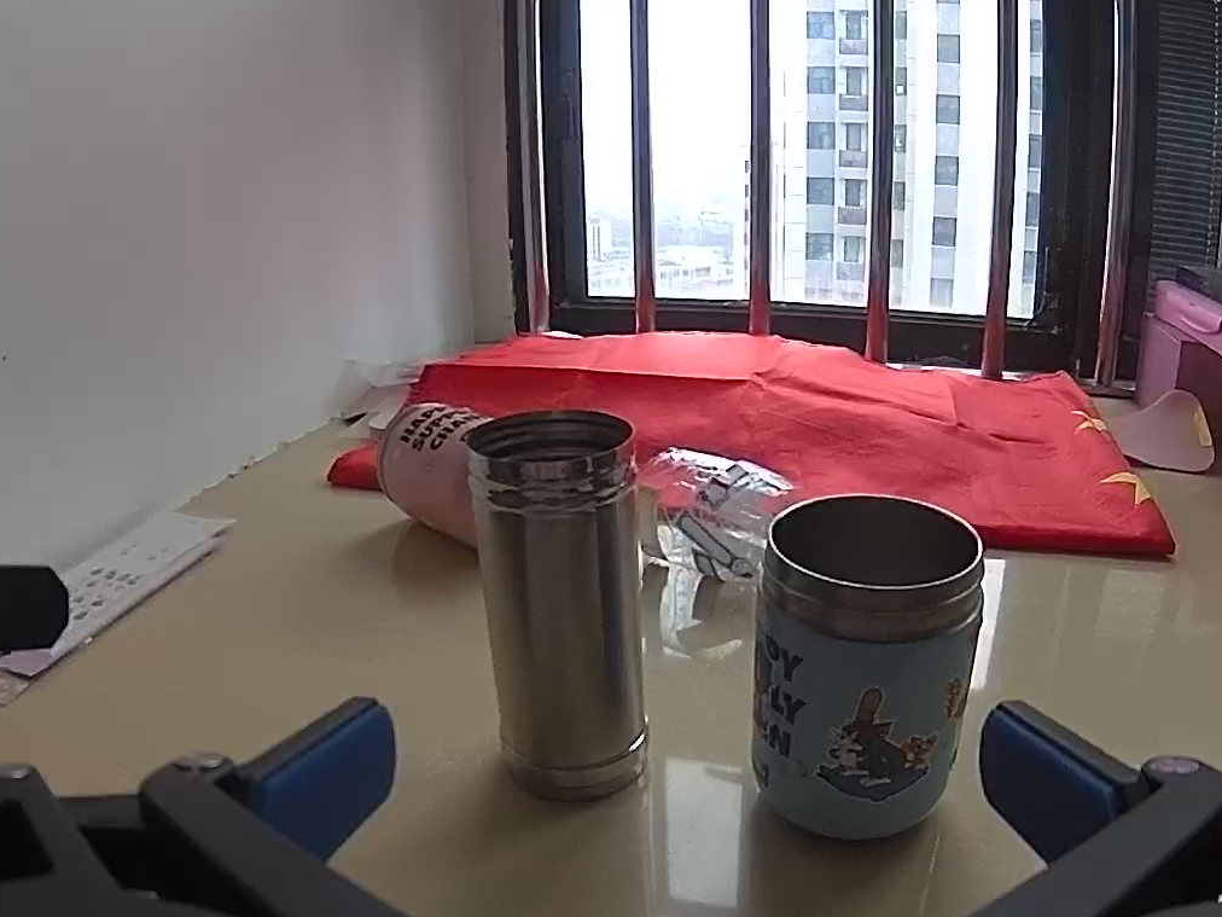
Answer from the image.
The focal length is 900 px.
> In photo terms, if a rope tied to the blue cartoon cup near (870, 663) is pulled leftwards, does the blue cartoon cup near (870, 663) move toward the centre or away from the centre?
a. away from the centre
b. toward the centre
b.
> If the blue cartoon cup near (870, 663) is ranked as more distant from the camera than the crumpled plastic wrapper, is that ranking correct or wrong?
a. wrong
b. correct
a.
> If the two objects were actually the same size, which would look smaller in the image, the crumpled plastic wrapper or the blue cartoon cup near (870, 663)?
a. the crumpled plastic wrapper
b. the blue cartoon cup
a.
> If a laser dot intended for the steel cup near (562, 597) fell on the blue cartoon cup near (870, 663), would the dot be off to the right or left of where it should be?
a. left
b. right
b.
